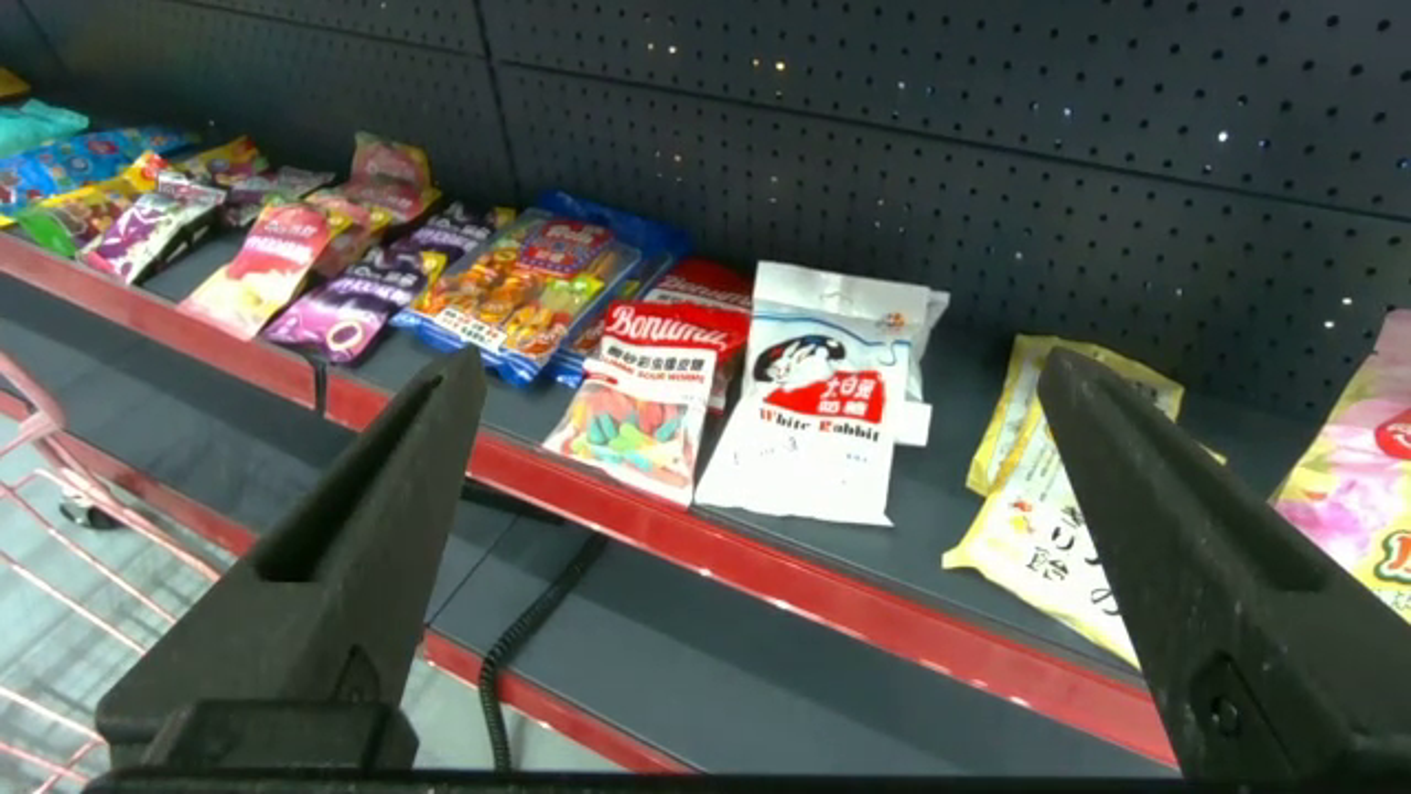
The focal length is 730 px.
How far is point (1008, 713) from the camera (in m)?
0.80
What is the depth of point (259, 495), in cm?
104.4
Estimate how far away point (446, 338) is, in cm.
61.6
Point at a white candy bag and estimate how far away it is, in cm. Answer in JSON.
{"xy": [801, 462], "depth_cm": 51.8}
